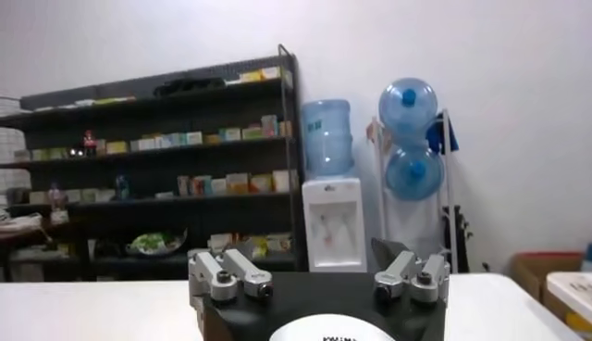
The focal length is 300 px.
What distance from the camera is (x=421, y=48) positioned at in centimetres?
176.5

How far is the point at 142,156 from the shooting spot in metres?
2.135

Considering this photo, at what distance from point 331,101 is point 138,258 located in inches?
61.08

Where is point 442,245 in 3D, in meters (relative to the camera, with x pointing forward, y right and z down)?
(1.797, 0.853, 0.437)

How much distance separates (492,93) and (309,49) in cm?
109.8

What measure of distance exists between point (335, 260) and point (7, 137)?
2.632m

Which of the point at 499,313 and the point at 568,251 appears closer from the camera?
the point at 499,313

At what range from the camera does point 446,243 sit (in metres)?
1.732

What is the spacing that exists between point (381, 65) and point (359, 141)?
0.470 m

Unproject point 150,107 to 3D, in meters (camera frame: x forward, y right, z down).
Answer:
(1.962, -0.972, -0.420)

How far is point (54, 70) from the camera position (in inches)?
87.79

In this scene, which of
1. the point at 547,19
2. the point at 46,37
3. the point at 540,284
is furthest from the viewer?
the point at 46,37

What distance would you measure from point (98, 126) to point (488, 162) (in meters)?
2.598

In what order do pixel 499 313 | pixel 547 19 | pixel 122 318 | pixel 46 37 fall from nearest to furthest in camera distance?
pixel 499 313 → pixel 122 318 → pixel 547 19 → pixel 46 37

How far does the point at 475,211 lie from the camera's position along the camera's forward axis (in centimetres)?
177.2

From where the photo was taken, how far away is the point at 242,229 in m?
2.028

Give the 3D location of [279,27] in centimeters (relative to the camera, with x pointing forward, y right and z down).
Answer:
(190.7, -12.5, -91.0)

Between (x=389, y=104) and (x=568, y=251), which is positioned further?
(x=568, y=251)

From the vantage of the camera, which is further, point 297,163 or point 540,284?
point 297,163

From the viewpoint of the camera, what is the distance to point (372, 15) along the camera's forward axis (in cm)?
179.9

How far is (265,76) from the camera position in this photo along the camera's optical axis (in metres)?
1.742

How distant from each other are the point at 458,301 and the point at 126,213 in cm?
226.7

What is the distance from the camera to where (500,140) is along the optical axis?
5.646ft
